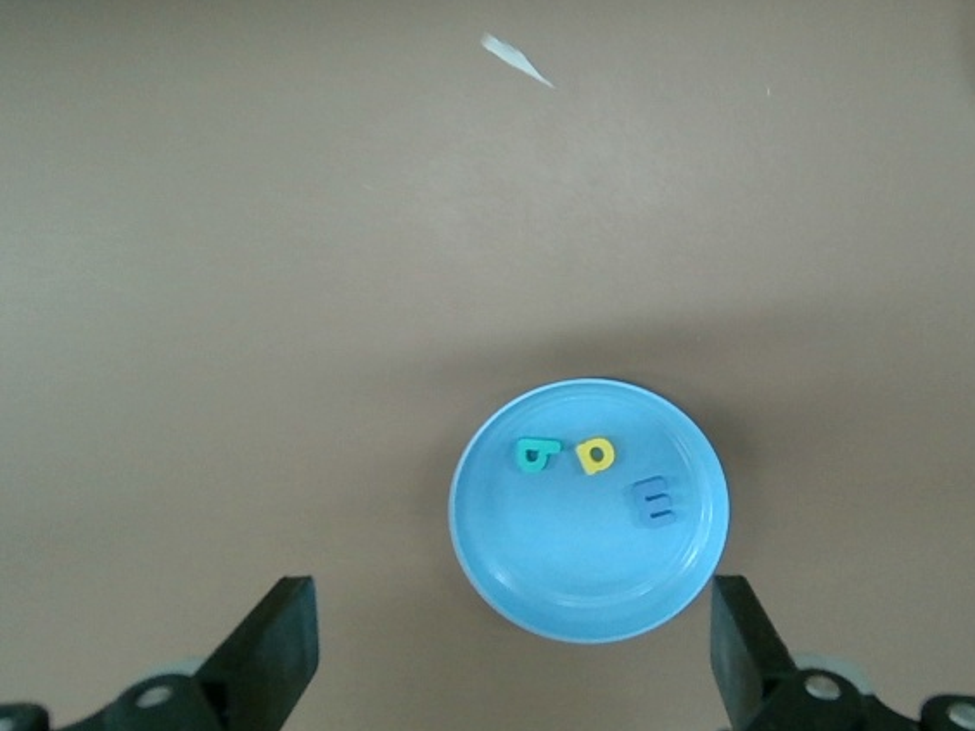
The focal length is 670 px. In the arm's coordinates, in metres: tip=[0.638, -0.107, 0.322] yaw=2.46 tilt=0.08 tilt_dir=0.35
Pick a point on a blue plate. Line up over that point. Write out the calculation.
Blue plate: at (590, 503)
Going straight down, the gripper lands at: (563, 352)
Offset right in the image ≈ 0.017 m
Offset up in the image ≈ -0.112 m
Image right, in the arm's axes = (cos(yaw), sin(yaw)) = (cos(2.46), sin(2.46)) = (-0.777, 0.630)
Image up, in the arm's axes = (-sin(yaw), cos(yaw)) = (-0.630, -0.777)
Move = offset right × image right + offset up × image up = 0.017 × (-0.777, 0.630) + (-0.112) × (-0.630, -0.777) = (0.057, 0.098) m
New position = tip + move = (0.638, -0.107) + (0.057, 0.098) = (0.695, -0.009) m
Length of the move = √(0.057² + 0.098²) = 0.113 m
Already lined up (within 0.02 m)? 0.113 ≥ 0.02, so no
